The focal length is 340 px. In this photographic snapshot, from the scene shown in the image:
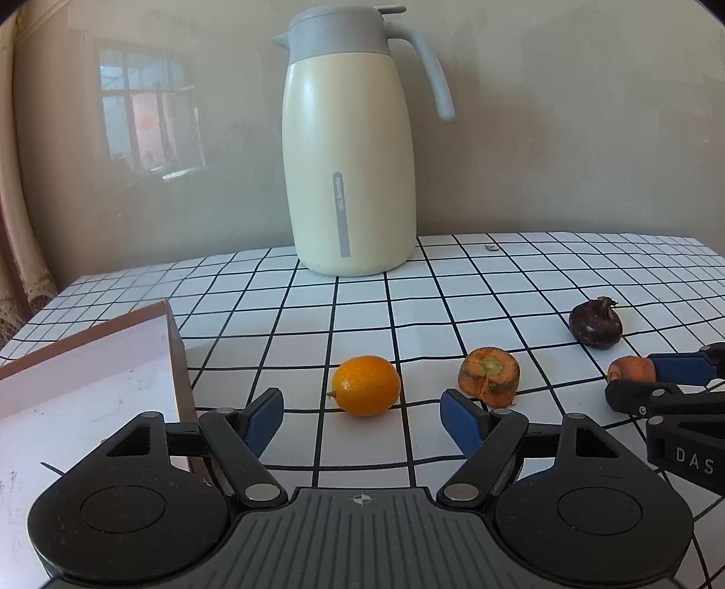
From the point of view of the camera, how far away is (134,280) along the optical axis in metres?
0.394

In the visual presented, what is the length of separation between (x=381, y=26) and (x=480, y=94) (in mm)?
178

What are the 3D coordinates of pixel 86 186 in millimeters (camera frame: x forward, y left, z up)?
(390, 455, 208)

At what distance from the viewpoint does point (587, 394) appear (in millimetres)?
177

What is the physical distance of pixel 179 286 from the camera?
0.358 metres

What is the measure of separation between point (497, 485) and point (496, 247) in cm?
35.8

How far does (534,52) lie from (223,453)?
521 millimetres

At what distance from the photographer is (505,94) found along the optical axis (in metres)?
0.346

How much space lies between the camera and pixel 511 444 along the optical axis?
77mm

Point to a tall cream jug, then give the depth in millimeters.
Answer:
(349,159), 273 millimeters

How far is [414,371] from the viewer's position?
0.215m

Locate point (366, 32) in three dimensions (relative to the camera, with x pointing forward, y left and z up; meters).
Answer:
(0.228, -0.004, 0.252)

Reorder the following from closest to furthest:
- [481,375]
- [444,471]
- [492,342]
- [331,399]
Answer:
[444,471], [481,375], [331,399], [492,342]

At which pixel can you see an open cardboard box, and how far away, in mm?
(91, 376), 207 mm

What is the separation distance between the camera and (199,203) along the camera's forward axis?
0.422 m

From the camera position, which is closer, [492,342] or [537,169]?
[492,342]

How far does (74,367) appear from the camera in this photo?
0.197 meters

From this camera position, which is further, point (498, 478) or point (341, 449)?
point (341, 449)

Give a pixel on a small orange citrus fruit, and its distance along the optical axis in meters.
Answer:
(367, 385), 0.173 meters

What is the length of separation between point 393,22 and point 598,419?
0.364m
